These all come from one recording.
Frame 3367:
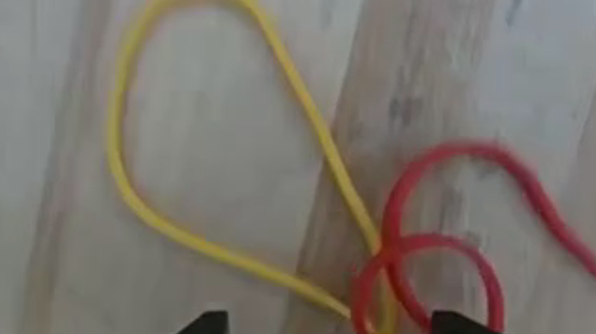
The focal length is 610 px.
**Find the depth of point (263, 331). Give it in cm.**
11.4 cm or so.

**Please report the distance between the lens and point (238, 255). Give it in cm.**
I'd estimate 11.2 cm.

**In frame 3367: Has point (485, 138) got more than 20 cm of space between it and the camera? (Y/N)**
N

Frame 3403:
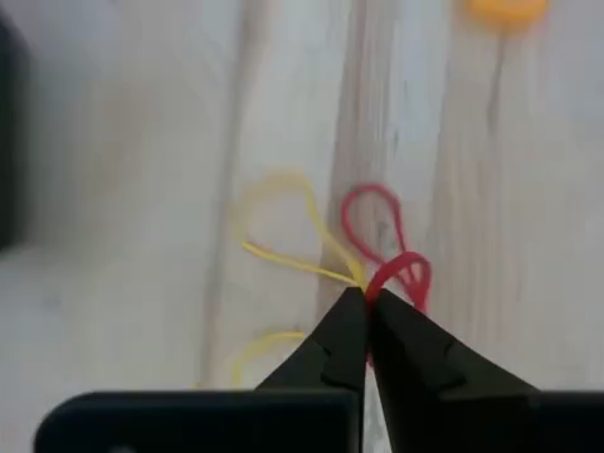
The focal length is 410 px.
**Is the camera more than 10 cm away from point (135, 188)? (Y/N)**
Y

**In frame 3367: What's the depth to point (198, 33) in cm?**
It's about 10.9 cm away.

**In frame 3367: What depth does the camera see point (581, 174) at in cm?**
Around 11.9 cm.

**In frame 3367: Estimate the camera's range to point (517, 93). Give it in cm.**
The depth is 11.6 cm.

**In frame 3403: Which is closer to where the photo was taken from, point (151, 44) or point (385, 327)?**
Point (385, 327) is the nearer one.

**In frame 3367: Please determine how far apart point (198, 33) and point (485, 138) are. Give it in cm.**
They're about 5.6 cm apart.

